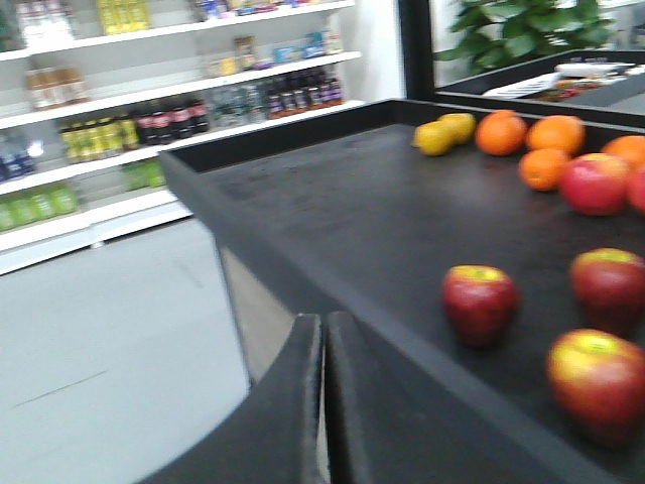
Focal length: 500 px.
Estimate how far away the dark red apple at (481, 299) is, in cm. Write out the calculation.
Physical span ≈ 8.5 cm
Endpoints: (481, 265), (481, 347)
Apparent span = 347 - 265 = 82 px
Depth = focal length * physical span / apparent span = 500 * 8.5 / 82 = 51.8 cm
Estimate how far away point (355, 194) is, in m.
1.000
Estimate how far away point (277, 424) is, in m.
0.072
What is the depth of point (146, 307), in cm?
205.1
